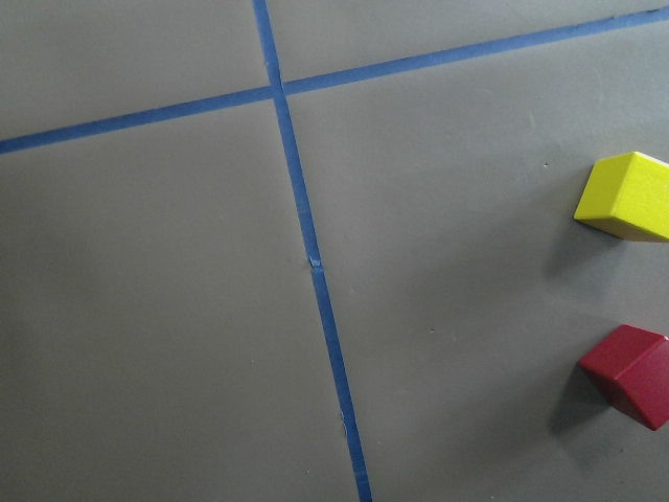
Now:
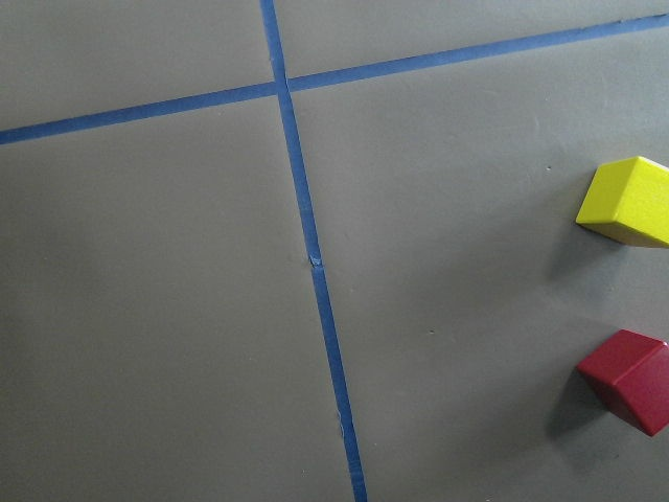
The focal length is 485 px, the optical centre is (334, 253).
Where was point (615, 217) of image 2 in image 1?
[612, 212]
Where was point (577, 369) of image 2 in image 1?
[579, 365]
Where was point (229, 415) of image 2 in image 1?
[232, 418]
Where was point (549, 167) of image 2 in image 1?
[546, 164]
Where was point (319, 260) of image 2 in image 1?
[318, 262]
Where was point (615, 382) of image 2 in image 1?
[617, 377]
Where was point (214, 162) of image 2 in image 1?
[212, 167]
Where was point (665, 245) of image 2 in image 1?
[664, 239]
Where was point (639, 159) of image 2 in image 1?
[635, 154]
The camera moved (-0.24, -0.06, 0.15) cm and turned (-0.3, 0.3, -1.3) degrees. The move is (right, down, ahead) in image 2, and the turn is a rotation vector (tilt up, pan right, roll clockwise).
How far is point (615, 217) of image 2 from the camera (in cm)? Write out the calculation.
Same point in image 1: (612, 212)
Lens distortion: small
Without the rotation = (612, 212) rotated by (0.3, -0.3, 1.3) degrees = (610, 216)
Disparity in x = 610 - 615 = -5 px, too small to triangulate
Estimated depth ≈ 32.7 cm
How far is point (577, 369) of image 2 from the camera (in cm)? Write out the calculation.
Same point in image 1: (579, 365)
Lens distortion: small
Without the rotation = (579, 365) rotated by (0.3, -0.3, 1.3) degrees = (573, 368)
Disparity in x = 573 - 577 = -4 px, too small to triangulate
Estimated depth ≈ 37.7 cm
